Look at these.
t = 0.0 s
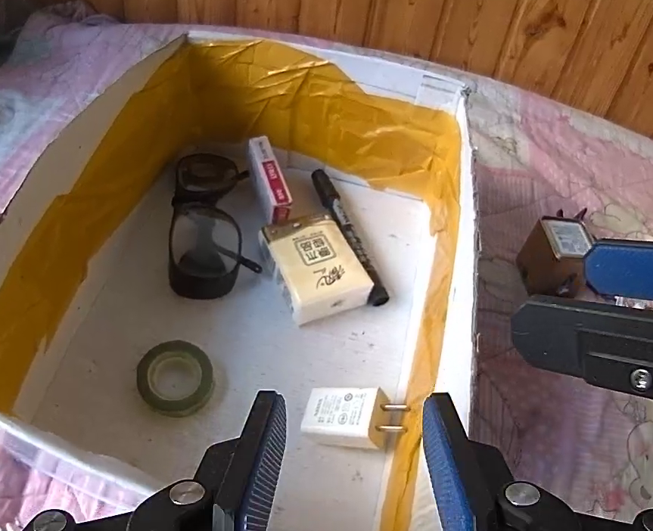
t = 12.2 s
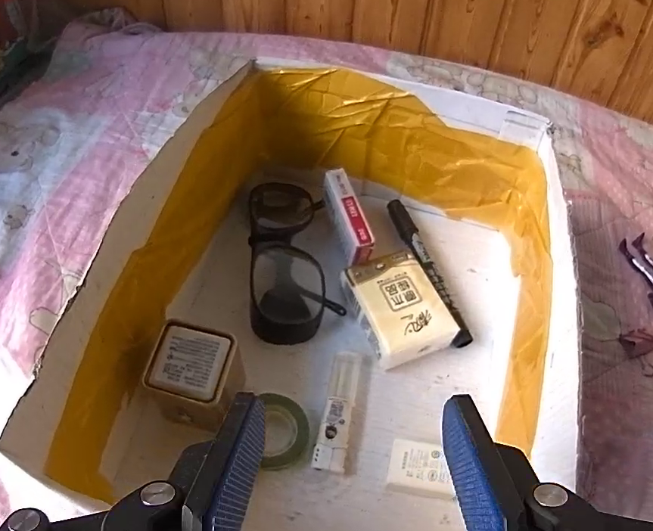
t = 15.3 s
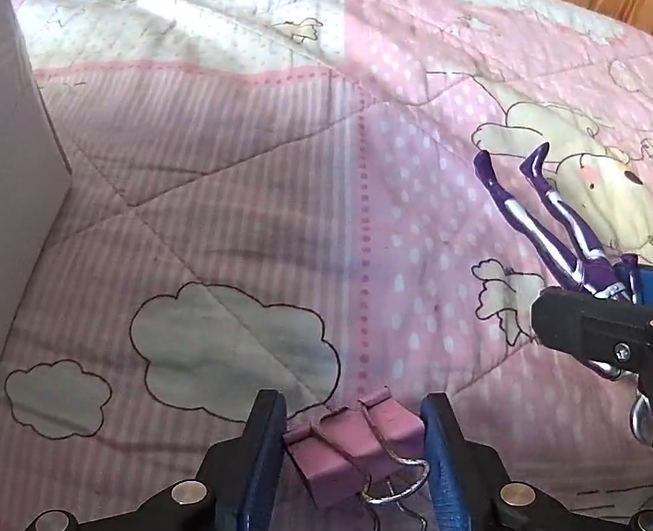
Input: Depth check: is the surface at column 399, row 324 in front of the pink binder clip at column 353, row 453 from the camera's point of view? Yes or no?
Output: No
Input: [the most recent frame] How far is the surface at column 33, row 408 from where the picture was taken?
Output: Roughly 122mm.
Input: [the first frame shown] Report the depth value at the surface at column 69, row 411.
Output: It's roughly 247mm from the lens.
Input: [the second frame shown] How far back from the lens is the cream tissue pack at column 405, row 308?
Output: It's roughly 302mm from the lens.
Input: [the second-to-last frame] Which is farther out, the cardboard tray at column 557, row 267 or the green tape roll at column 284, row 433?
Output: The green tape roll is further away.
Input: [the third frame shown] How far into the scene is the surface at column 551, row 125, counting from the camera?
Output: I'd estimate 220mm.
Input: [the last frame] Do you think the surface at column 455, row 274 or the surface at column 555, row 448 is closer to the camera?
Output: It's the surface at column 555, row 448.
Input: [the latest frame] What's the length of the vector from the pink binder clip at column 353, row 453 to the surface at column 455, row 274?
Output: I get 80mm.
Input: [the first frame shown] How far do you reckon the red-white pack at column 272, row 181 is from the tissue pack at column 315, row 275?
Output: About 81mm.
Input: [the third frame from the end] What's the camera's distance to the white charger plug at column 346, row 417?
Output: I'd say 238mm.
